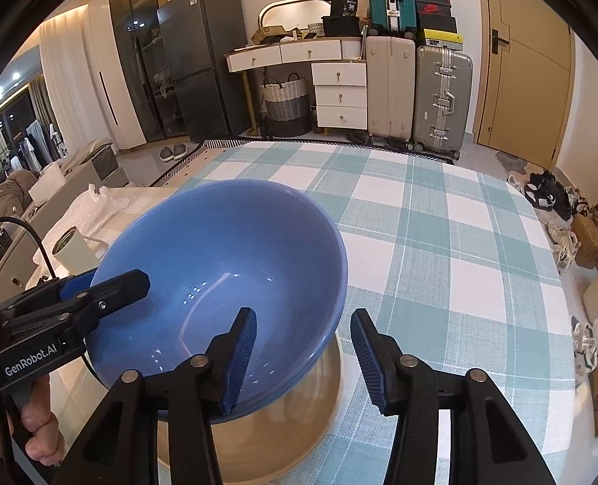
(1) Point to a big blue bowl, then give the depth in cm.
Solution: (220,249), 20.5 centimetres
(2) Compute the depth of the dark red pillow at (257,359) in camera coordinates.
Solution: There isn't a dark red pillow in this view.
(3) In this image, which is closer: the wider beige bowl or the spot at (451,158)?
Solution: When the wider beige bowl and the spot at (451,158) are compared by distance to the camera, the closer is the wider beige bowl.
